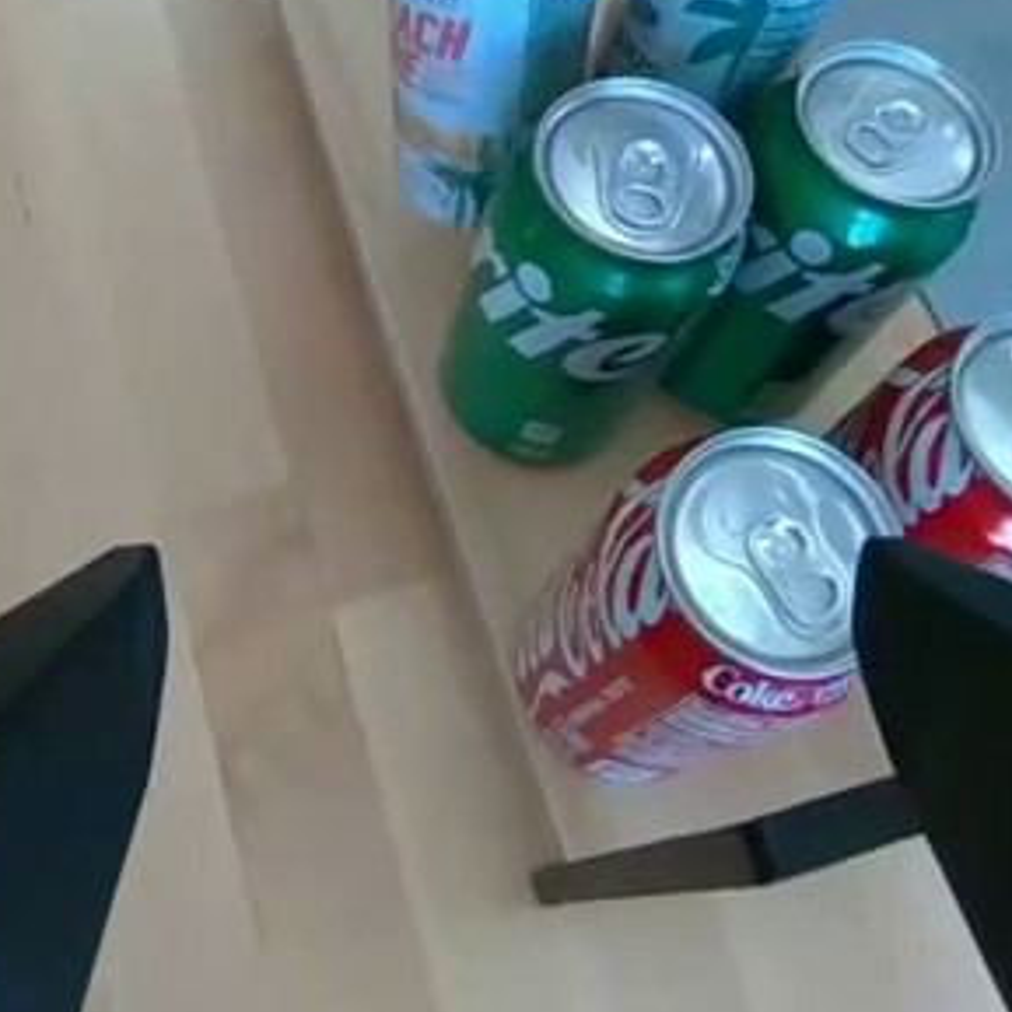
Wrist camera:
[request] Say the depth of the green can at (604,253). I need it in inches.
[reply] 11 inches
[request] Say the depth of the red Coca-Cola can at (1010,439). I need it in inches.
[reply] 10 inches
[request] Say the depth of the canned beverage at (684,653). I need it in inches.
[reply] 9 inches
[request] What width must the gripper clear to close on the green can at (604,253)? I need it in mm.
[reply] 57 millimeters
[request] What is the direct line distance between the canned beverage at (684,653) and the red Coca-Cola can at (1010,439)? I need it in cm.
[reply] 9 centimeters
